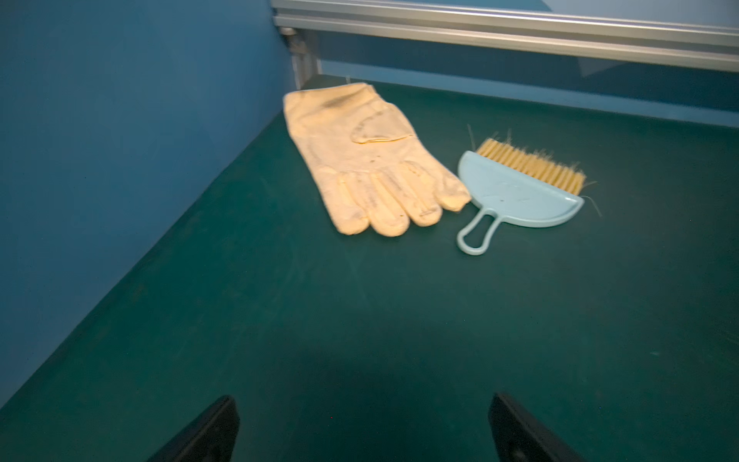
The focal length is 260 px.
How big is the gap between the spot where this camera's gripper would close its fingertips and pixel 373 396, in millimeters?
75

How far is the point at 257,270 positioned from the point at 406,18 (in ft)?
1.182

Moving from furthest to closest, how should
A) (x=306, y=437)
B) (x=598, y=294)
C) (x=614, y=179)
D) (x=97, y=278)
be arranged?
(x=614, y=179)
(x=97, y=278)
(x=598, y=294)
(x=306, y=437)

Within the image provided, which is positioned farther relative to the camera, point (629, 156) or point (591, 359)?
point (629, 156)

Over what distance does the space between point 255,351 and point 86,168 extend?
0.213 m

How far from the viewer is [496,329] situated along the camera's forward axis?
0.593 ft

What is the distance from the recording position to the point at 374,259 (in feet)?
0.708

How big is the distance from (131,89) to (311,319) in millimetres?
265

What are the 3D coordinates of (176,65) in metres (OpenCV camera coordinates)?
(-0.201, -0.177, 0.274)

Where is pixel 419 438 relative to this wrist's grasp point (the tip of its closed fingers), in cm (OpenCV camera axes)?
(3.1, 5.4, 5.2)

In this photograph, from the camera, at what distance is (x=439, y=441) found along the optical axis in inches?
5.75

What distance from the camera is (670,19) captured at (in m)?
0.292

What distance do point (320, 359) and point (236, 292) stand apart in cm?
8.5

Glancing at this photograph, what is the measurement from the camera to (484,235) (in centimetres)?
22.7

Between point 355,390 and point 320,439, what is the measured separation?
3.0 cm

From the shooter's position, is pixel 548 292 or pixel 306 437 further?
pixel 548 292

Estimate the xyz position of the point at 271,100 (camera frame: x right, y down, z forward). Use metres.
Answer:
(-0.145, -0.206, 0.398)

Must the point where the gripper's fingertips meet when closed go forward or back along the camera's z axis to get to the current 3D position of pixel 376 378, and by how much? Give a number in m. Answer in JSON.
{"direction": "forward", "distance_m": 0.070}

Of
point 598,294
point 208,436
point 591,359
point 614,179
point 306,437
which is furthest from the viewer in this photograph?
point 614,179

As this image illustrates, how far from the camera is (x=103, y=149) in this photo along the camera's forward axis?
0.229 metres

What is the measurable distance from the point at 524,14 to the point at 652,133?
0.663ft

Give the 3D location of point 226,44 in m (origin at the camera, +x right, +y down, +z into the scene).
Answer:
(-0.172, -0.231, 0.320)

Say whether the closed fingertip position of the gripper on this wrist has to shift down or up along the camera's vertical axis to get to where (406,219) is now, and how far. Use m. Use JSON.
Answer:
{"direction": "up", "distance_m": 0.070}

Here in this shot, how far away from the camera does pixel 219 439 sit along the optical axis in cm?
8.0

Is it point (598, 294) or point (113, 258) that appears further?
point (113, 258)

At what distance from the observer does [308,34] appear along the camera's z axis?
1.348 ft

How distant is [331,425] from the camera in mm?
152
